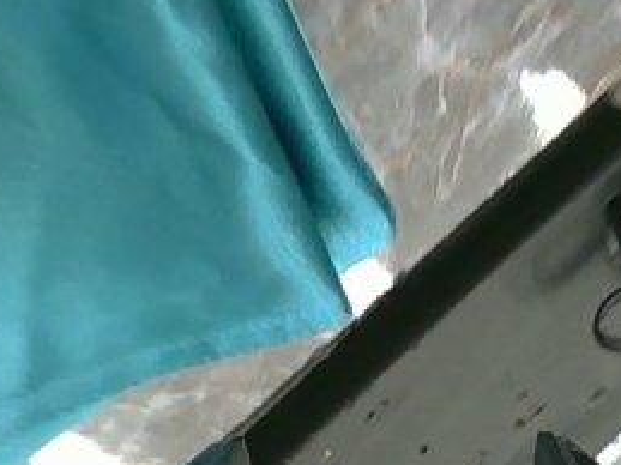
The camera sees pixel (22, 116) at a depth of 17.1 cm.
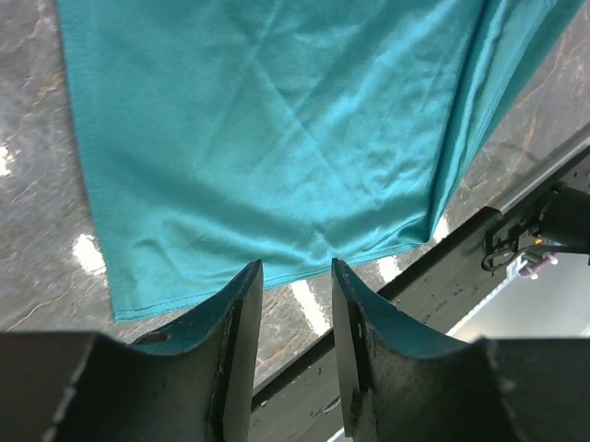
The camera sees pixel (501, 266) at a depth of 41.3 cm.
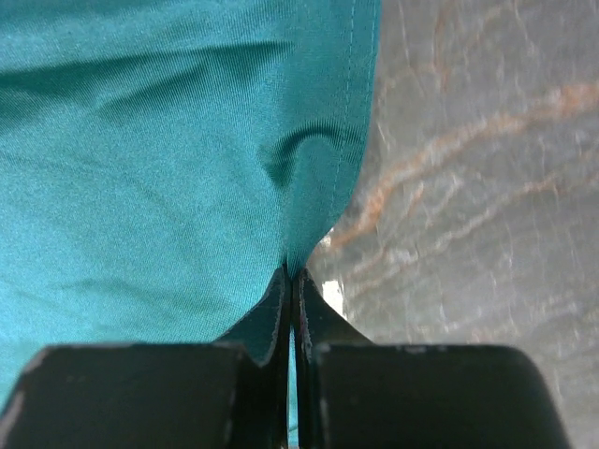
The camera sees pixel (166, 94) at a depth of 11.8 cm.
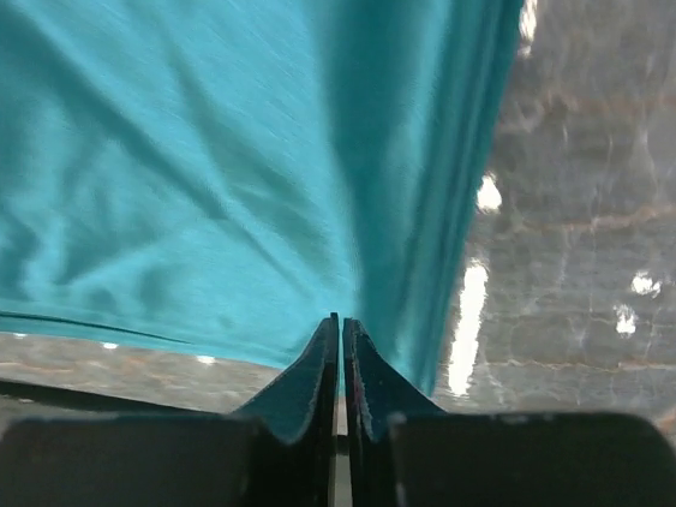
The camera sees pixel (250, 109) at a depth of 14.6 cm.
